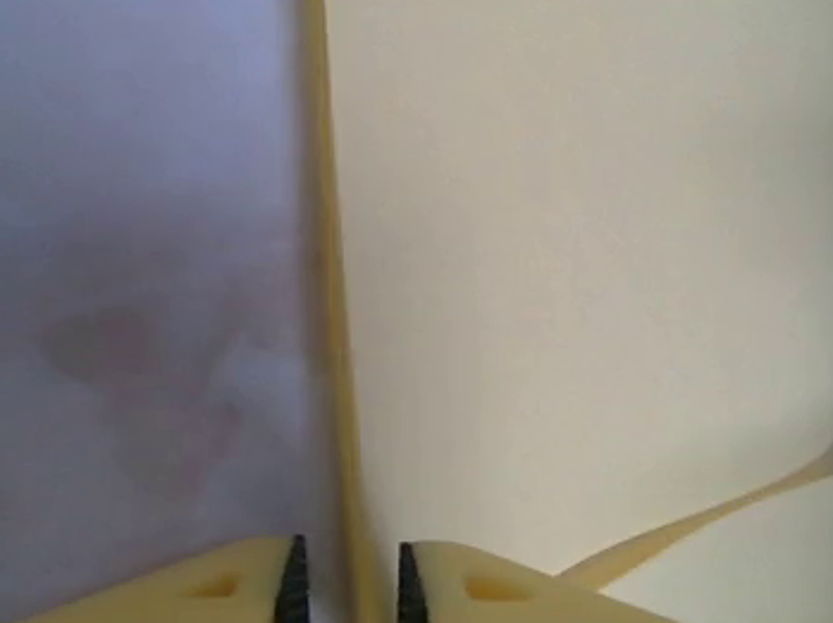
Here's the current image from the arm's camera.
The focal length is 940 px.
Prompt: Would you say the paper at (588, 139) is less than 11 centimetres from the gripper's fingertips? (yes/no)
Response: Yes

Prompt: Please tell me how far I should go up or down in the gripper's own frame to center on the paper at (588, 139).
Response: 3.2 centimetres up

